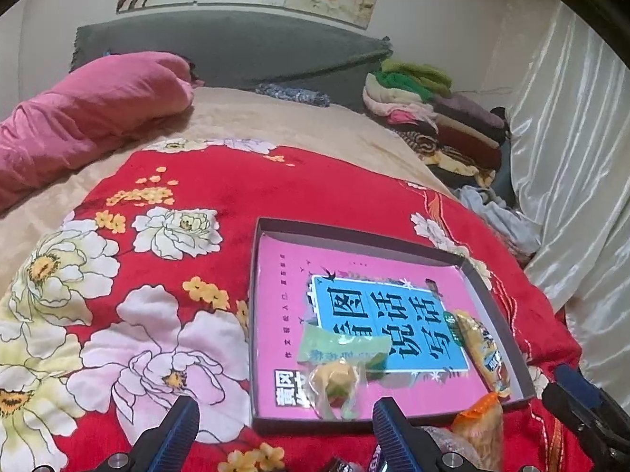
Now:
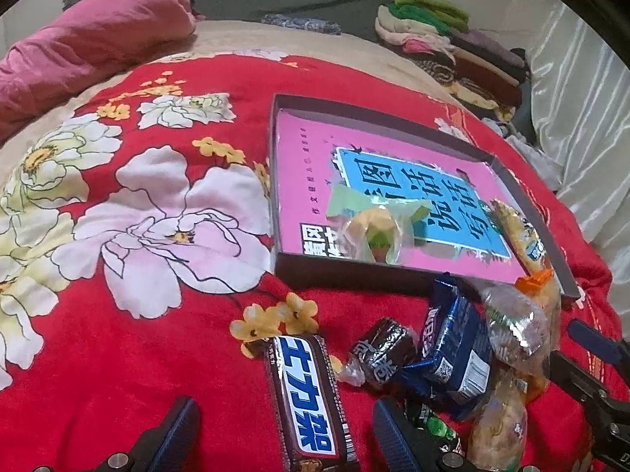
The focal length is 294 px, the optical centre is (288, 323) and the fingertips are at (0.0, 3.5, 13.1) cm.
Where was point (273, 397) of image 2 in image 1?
out of view
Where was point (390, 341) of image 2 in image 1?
out of view
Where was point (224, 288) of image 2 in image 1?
[212, 439]
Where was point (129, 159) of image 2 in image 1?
[127, 293]
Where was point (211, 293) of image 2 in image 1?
[203, 443]
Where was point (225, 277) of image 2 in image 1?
[213, 429]
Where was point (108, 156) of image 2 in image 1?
[108, 283]
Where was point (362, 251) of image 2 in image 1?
[322, 402]
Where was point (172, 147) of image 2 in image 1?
[165, 288]
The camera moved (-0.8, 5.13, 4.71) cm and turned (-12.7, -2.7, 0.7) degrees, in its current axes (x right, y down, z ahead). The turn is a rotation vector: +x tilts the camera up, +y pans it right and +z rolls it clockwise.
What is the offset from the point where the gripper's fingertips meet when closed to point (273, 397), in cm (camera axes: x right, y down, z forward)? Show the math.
Match in image 1: out of view, so can't triangulate
Estimated depth ≈ 12.5 cm
Right of the camera = (x - centre x) · depth / focal length = (273 - 288) · 12.5 / 294 = -0.6 cm
Down from the camera = (y - centre y) · depth / focal length = (397 - 323) · 12.5 / 294 = 3.1 cm
Offset = (right, down, depth) - fingertips = (-0.6, 3.1, 12.5) - (0.0, 3.5, 13.1) = (-0.6, -0.4, -0.6) cm
Between the fingers? yes
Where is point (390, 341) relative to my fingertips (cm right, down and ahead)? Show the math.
Match in image 1: out of view, so can't triangulate
Estimated depth ≈ 13.9 cm
Right of the camera ≈ 5.0 cm
Down from the camera ≈ 0.9 cm
Offset = (right, down, depth) - fingertips = (5.0, 0.9, 13.9) - (0.0, 3.5, 13.1) = (5.0, -2.6, 0.8) cm
Between the fingers? no
